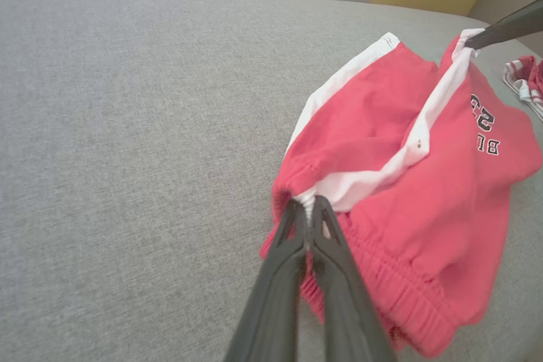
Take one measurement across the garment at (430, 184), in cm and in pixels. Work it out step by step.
True size ≈ 16.2 cm
Endpoints: (293, 133), (508, 214)
Size in the image = sqrt((508 - 293)^2 + (214 - 133)^2) = 230 px
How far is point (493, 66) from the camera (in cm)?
39.2
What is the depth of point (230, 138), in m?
0.19
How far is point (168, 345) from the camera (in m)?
0.12
